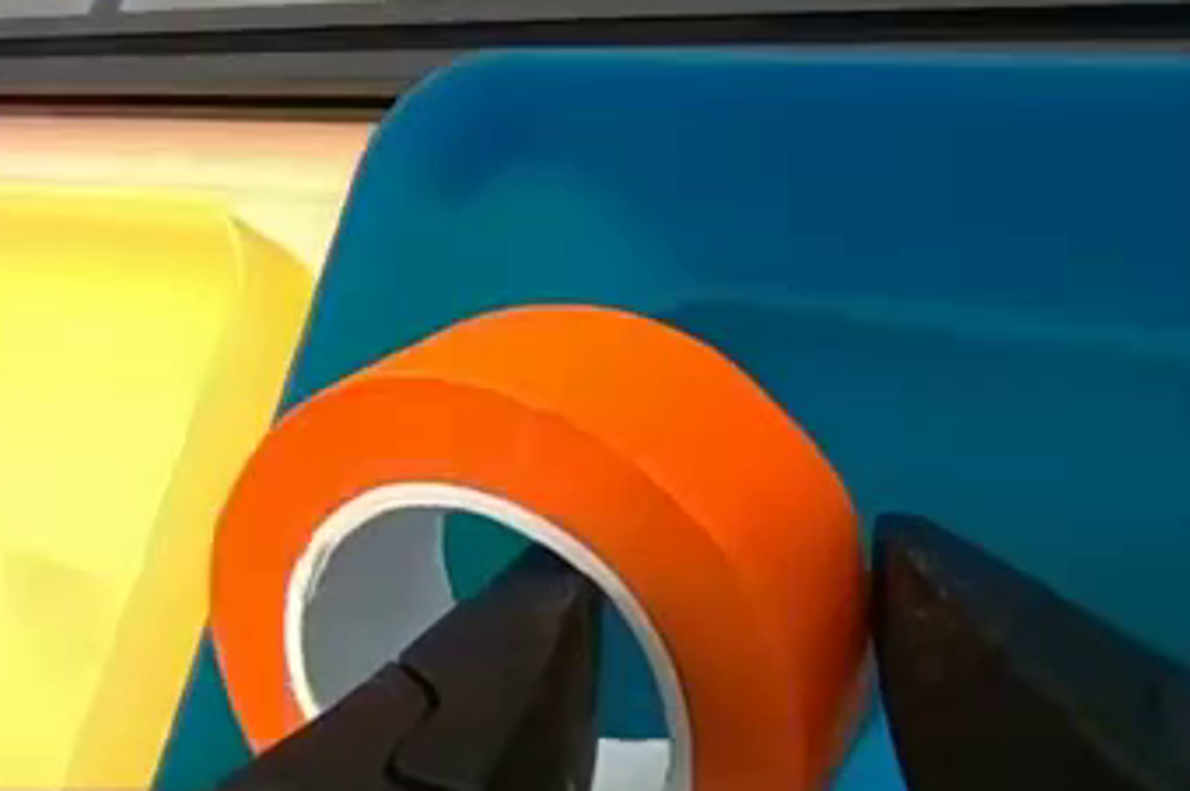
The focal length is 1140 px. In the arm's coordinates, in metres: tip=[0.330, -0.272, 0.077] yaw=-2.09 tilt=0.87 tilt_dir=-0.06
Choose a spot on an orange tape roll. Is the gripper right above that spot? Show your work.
Orange tape roll: pixel (726, 565)
Where the gripper would land: (734, 560)
Offset right in the image ≈ 0.008 m
Offset up in the image ≈ -0.006 m
Image right, in the arm's axes = (cos(yaw), sin(yaw)) = (cos(-2.09), sin(-2.09)) = (-0.496, -0.868)
Image up, in the arm's axes = (-sin(yaw), cos(yaw)) = (0.868, -0.496)
Move = offset right * image right + offset up * image up = 0.008 * (-0.496, -0.868) + (-0.006) * (0.868, -0.496) = (-0.009, -0.004) m
Target = tip + move = (0.330, -0.272) + (-0.009, -0.004) = (0.321, -0.276) m
Length of the move = sqrt((-0.009)^2 + (-0.004)^2) = 0.010 m
Lined up (within 0.02 m)? 0.010 < 0.02, so yes
